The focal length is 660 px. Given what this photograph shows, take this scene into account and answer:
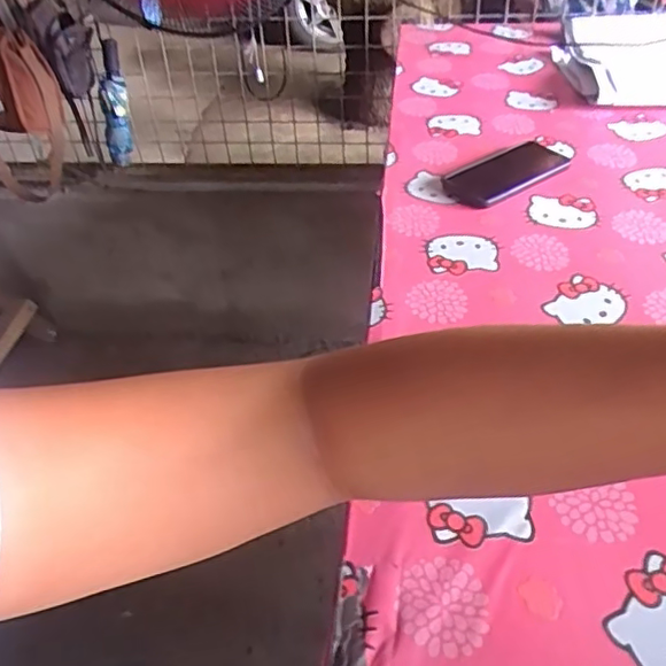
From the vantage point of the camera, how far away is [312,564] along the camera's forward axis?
1.26m

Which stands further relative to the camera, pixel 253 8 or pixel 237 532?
pixel 253 8

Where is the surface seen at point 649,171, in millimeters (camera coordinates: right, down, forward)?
(402, -205, 839)

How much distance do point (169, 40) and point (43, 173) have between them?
487 millimetres

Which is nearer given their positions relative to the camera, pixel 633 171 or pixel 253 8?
pixel 633 171

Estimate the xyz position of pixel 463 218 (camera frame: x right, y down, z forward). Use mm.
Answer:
(154, -135, 783)

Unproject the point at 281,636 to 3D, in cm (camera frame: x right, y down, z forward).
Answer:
(-9.5, 56.2, 122.3)

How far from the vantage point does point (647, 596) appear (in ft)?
1.45

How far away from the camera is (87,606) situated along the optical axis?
123.8 cm

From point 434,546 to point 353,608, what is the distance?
0.240 feet

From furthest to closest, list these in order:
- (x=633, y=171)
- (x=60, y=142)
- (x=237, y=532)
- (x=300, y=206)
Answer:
(x=300, y=206) → (x=60, y=142) → (x=633, y=171) → (x=237, y=532)

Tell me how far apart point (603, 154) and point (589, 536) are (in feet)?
1.93

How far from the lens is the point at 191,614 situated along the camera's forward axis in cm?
124.8

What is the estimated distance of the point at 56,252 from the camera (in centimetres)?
171.0

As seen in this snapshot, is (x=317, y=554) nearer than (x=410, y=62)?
No

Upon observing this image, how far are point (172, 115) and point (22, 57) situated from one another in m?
0.37

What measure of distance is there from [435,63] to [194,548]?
1.08m

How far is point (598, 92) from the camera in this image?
0.98 meters

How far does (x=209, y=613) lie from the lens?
4.091 ft

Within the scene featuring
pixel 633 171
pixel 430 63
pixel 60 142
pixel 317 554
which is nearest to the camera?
pixel 633 171

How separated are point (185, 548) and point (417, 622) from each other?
22.9cm

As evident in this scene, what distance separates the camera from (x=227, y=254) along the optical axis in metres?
1.72

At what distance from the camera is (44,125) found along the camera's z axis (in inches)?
55.49
